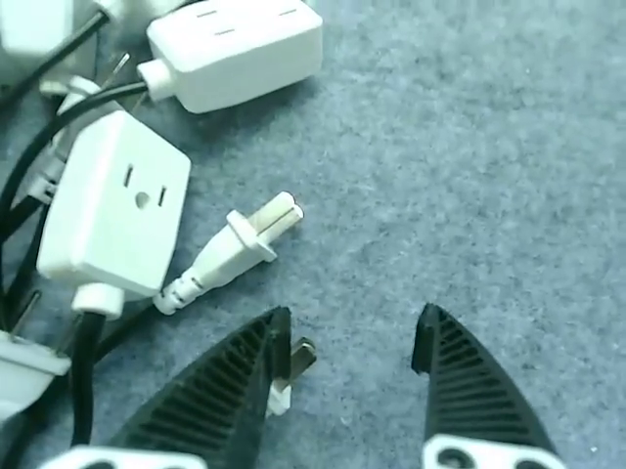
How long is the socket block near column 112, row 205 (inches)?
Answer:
1.8 in
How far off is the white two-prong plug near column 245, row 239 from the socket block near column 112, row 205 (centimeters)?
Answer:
3.6 cm
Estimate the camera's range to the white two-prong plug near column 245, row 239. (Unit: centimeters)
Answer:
12.7 cm
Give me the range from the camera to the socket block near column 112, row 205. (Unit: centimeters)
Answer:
11.4 cm
